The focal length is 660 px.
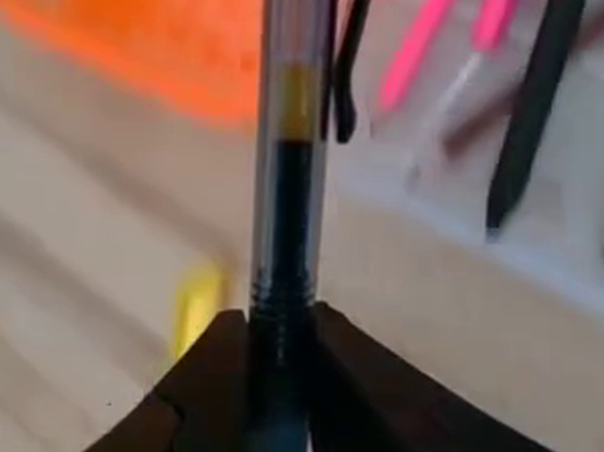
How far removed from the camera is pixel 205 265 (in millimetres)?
242

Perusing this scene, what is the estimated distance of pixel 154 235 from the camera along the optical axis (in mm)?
251

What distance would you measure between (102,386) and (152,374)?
25mm

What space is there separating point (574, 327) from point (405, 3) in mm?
114

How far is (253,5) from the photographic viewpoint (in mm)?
233

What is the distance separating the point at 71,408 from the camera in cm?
26.0

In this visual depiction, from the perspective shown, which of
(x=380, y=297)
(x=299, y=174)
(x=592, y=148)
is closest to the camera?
(x=299, y=174)

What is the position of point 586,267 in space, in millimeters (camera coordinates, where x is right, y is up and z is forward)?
(81, -12, 201)

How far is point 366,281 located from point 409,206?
0.093ft

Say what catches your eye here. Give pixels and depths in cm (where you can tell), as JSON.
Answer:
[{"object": "barrel", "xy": [273, 305], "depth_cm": 8.7}, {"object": "black-and-clear pen", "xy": [283, 97]}]

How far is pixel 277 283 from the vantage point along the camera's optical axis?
8.6 centimetres

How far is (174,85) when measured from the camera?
0.799 feet

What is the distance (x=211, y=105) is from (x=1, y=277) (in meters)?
0.126

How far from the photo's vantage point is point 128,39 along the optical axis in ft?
0.825

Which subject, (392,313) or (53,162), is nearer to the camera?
(392,313)

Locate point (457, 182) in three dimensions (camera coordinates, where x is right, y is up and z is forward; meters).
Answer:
(0.047, 0.014, 0.212)

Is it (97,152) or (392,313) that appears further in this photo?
(97,152)

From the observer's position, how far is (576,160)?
20.1cm
